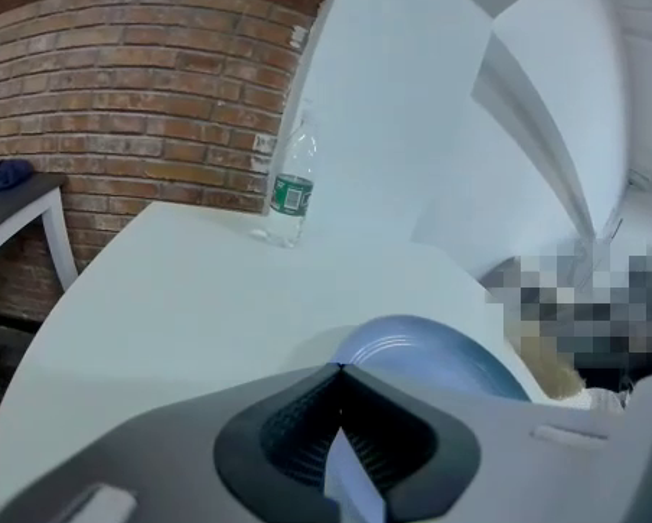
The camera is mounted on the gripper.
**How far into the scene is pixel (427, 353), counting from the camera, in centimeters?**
Around 24.5 cm.

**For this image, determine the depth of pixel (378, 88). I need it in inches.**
Around 15.2 in.

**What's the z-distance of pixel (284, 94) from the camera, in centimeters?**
Around 50.0 cm.

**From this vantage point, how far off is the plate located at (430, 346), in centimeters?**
Around 25.1 cm.

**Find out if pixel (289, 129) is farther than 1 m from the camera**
No.

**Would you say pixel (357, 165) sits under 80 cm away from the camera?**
Yes.

